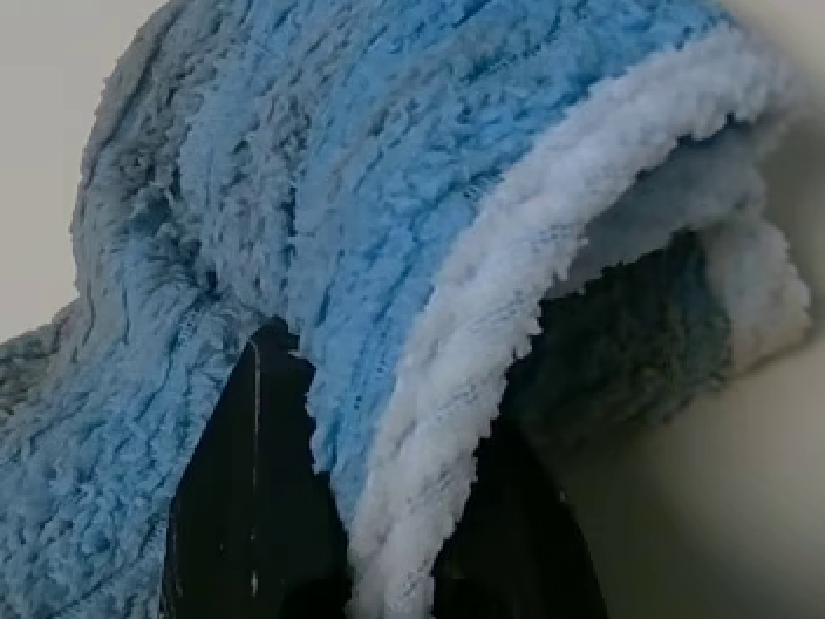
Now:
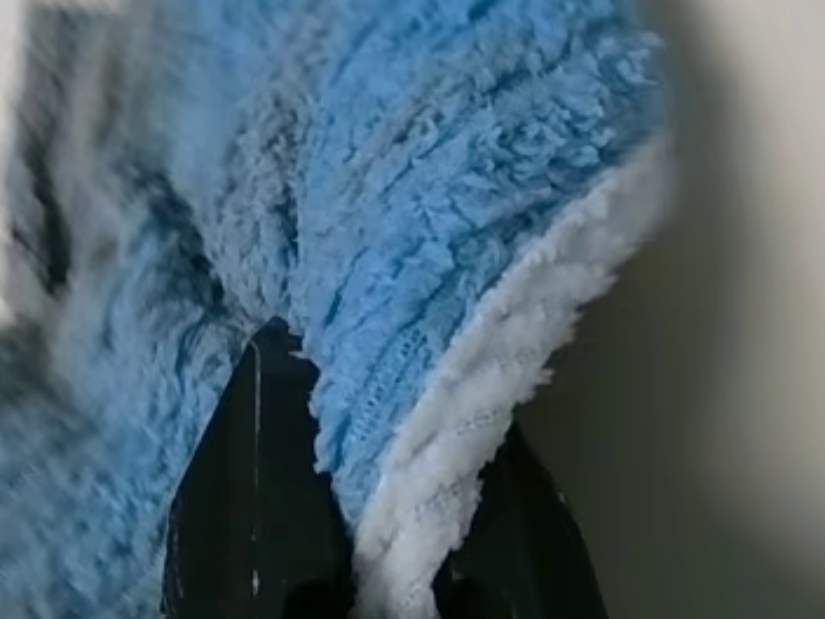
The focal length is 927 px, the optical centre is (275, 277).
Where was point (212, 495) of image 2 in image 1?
on the gripper
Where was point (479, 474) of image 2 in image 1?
on the gripper
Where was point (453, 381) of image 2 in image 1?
moved
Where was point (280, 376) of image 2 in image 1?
on the gripper
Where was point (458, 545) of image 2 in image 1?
on the gripper
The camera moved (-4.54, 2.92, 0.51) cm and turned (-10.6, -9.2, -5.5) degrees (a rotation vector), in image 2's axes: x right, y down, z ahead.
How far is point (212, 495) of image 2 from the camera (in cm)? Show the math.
Same point in image 1: it moves with the camera, so can't triangulate
Depth ≈ 9.0 cm
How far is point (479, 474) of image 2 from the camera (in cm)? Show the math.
Same point in image 1: it moves with the camera, so can't triangulate
Depth ≈ 9.0 cm
